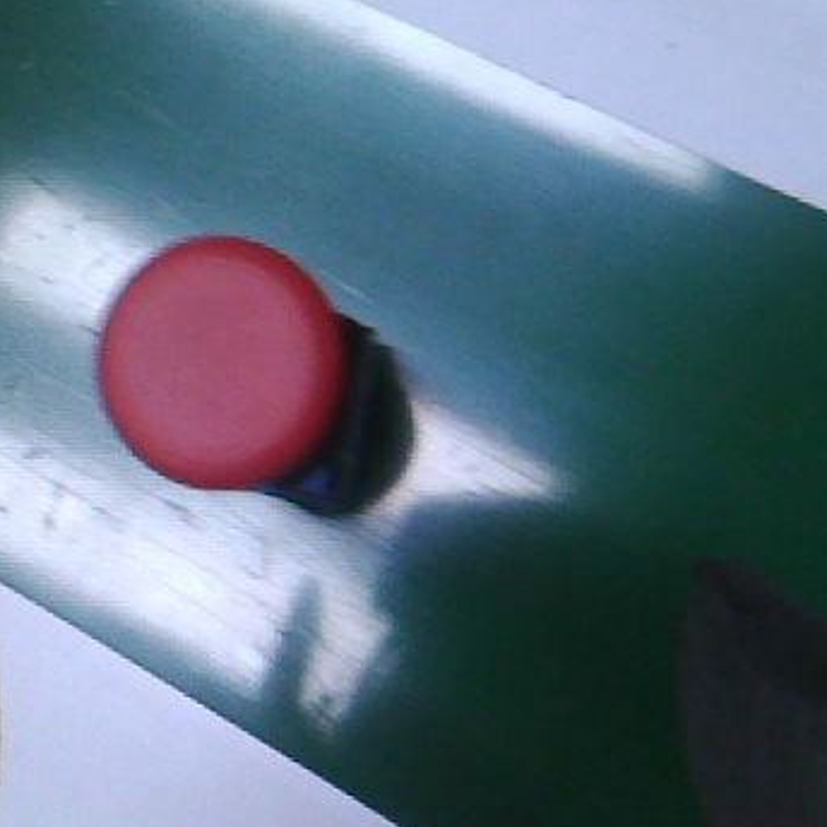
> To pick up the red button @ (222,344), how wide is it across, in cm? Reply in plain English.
About 3.4 centimetres.
